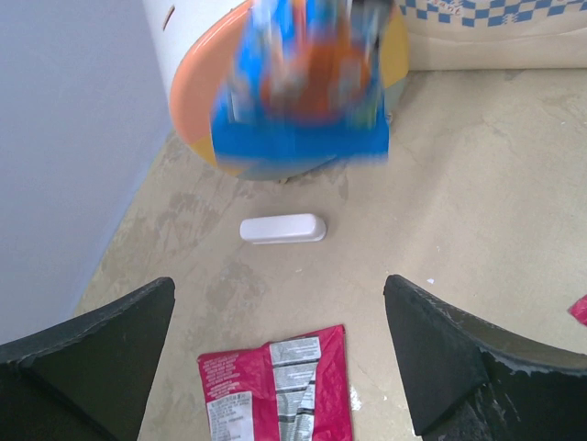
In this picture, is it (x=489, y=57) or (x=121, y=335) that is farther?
(x=489, y=57)

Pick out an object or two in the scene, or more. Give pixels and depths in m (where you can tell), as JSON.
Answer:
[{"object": "pink packet", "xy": [280, 387], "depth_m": 0.401}, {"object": "blue packet", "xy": [303, 83]}]

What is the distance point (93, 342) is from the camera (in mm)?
88

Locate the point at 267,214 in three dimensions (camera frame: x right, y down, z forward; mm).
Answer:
(-42, -13, 493)

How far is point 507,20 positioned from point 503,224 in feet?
0.653

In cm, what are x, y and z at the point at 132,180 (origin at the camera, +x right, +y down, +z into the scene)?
(-28.0, -7.3, 60.1)

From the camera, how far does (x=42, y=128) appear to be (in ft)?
1.530

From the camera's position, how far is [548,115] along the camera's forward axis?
39.3 cm

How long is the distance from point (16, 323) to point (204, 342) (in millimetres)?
304

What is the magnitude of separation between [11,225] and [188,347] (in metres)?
0.292

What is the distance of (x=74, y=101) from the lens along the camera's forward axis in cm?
48.6

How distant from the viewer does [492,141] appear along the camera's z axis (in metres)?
0.408

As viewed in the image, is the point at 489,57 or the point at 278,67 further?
the point at 489,57

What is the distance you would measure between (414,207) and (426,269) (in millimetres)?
75

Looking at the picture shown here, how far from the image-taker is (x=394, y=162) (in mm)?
445

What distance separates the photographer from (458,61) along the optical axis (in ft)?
1.324

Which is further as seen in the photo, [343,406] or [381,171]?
[381,171]

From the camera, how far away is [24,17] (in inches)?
16.20
